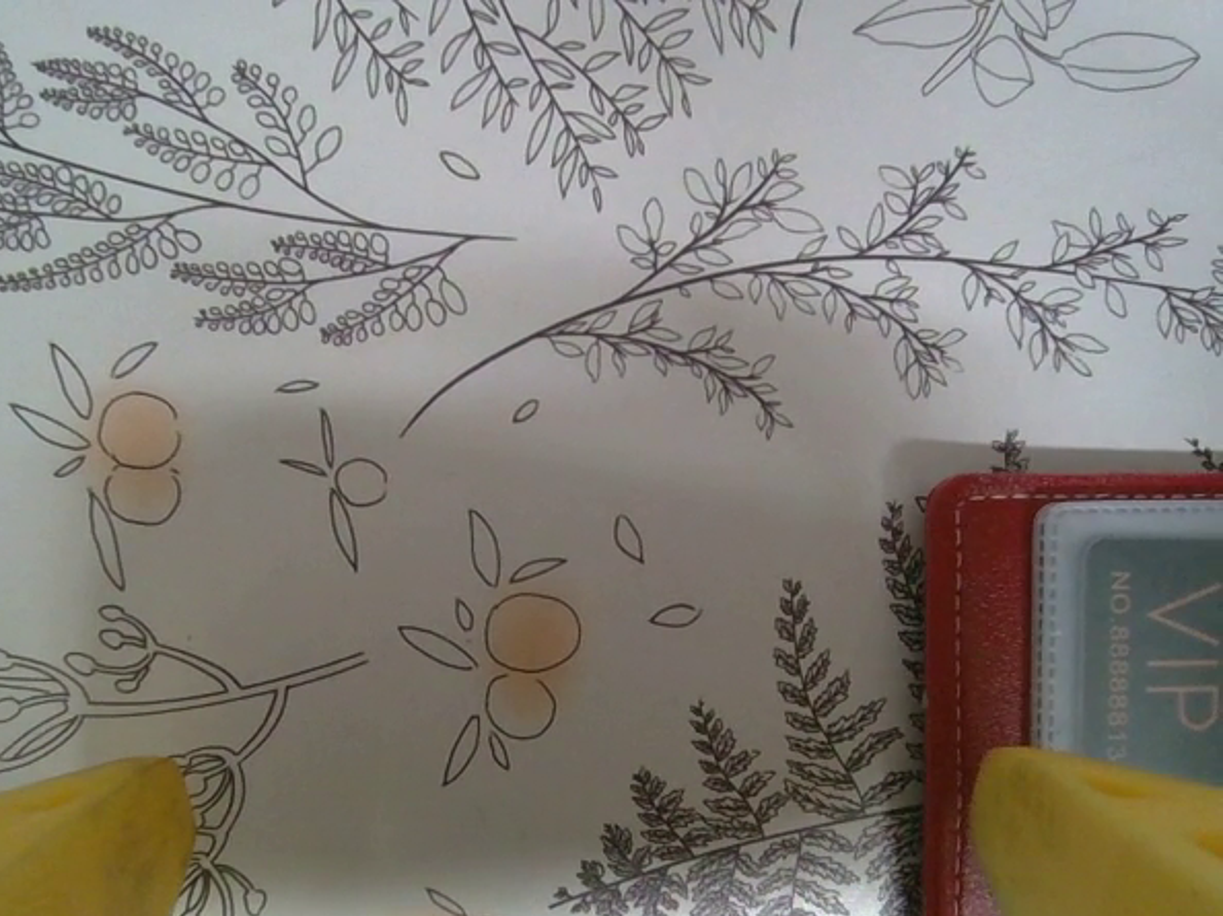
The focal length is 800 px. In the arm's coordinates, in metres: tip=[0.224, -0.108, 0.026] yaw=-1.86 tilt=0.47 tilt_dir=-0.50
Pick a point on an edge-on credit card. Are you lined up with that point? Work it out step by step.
Edge-on credit card: at (1129, 571)
Going straight down, the gripper lands at: (573, 749)
Error right in the picture ≈ 0.073 m
Error up in the picture ≈ 0.023 m
Picture right, in the arm's axes = (cos(yaw), sin(yaw)) = (cos(-1.86), sin(-1.86)) = (-0.285, -0.958)
Picture up, in the arm's axes = (-sin(yaw), cos(yaw)) = (0.958, -0.285)
Move = error right * picture right + error up * picture up = 0.073 * (-0.285, -0.958) + 0.023 * (0.958, -0.285) = (0.001, -0.076) m
Target = tip + move = (0.224, -0.108) + (0.001, -0.076) = (0.225, -0.184) m
Distance to move = sqrt(0.001^2 + (-0.076)^2) = 0.076 m
Lined up (within 0.02 m)? 0.076 >= 0.02, so no
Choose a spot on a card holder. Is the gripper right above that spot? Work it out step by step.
Card holder: at (983, 513)
Going straight down, the gripper lands at: (573, 749)
Error right in the picture ≈ 0.054 m
Error up in the picture ≈ 0.031 m
Picture right, in the arm's axes = (cos(yaw), sin(yaw)) = (cos(-1.86), sin(-1.86)) = (-0.285, -0.958)
Picture up, in the arm's axes = (-sin(yaw), cos(yaw)) = (0.958, -0.285)
Move = error right * picture right + error up * picture up = 0.054 * (-0.285, -0.958) + 0.031 * (0.958, -0.285) = (0.014, -0.061) m
Target = tip + move = (0.224, -0.108) + (0.014, -0.061) = (0.238, -0.169) m
Distance to move = sqrt(0.014^2 + (-0.061)^2) = 0.063 m
Lined up (within 0.02 m)? 0.063 >= 0.02, so no
